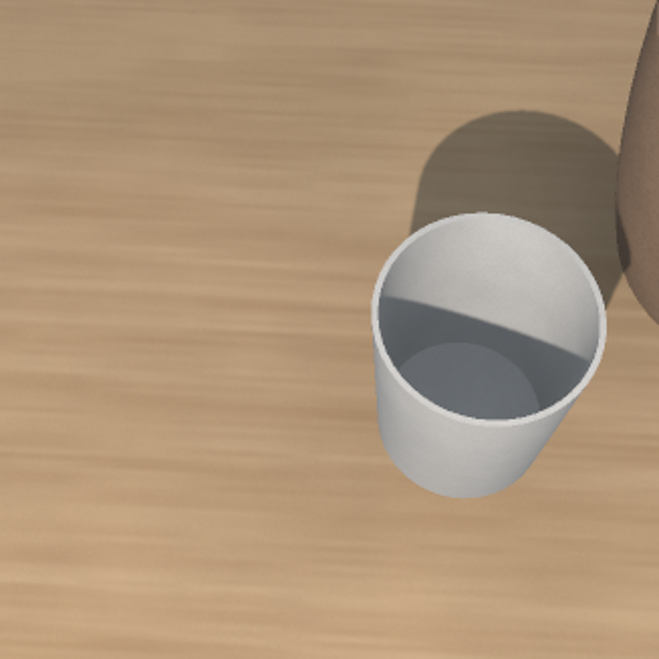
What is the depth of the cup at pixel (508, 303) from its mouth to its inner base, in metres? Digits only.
0.062

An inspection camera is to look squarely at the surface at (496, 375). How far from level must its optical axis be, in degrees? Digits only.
90

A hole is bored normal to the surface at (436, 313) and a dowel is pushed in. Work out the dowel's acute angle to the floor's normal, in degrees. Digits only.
85

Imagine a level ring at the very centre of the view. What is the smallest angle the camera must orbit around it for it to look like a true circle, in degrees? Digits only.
25

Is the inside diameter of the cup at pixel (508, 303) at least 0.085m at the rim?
no

